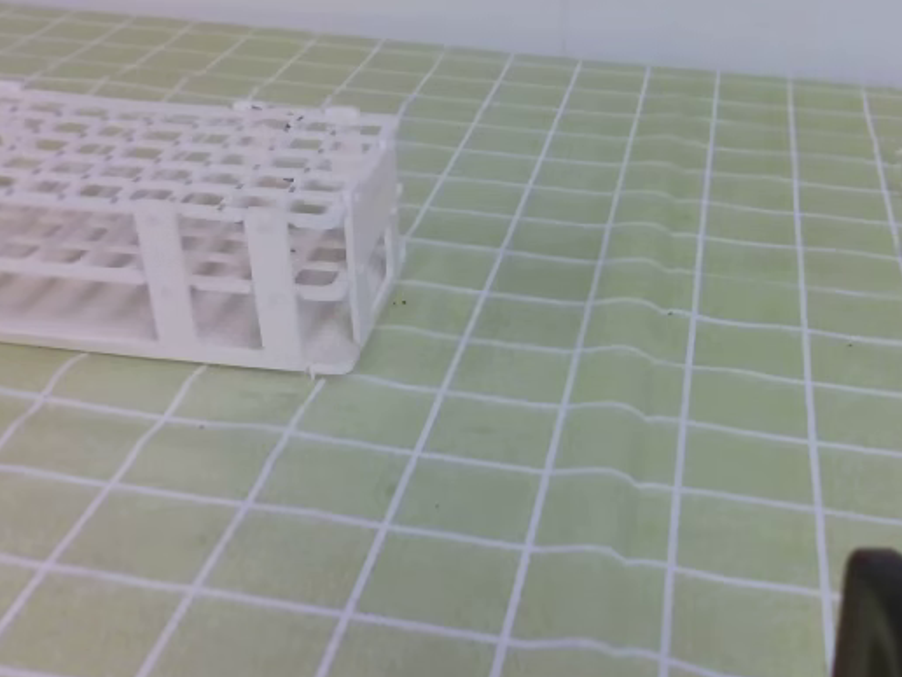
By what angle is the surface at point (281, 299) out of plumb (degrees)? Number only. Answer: 1
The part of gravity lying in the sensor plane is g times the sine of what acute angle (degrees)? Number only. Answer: 58
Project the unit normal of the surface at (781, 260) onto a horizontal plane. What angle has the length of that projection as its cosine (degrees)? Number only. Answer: 90
